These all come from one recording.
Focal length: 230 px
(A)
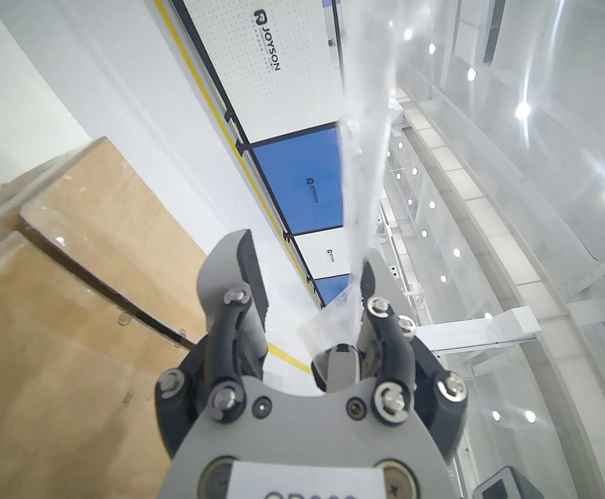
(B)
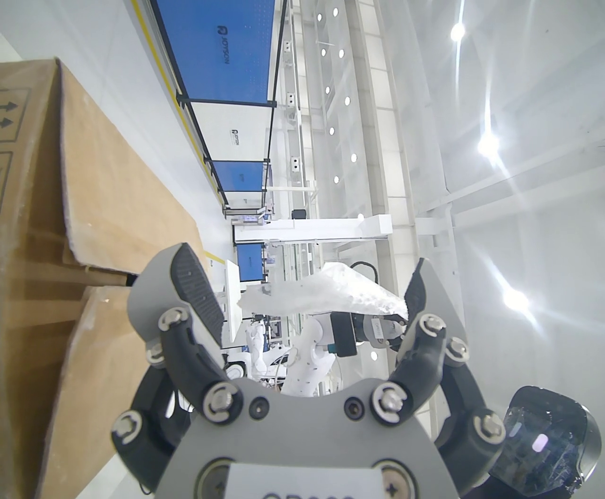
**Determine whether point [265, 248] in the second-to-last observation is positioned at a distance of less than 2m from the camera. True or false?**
false

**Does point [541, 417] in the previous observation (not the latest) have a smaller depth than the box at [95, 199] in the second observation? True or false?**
false

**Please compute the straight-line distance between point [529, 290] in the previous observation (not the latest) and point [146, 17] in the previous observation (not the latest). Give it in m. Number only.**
6.54

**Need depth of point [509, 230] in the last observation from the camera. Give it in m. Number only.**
3.61

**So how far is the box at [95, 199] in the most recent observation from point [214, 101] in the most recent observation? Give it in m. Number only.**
3.23

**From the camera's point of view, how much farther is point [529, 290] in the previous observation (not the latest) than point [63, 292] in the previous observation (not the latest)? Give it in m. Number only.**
4.11

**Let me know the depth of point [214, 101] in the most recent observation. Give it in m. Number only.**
2.64

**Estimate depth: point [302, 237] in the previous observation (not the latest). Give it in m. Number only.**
3.47

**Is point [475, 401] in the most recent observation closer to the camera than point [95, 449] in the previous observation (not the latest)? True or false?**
true

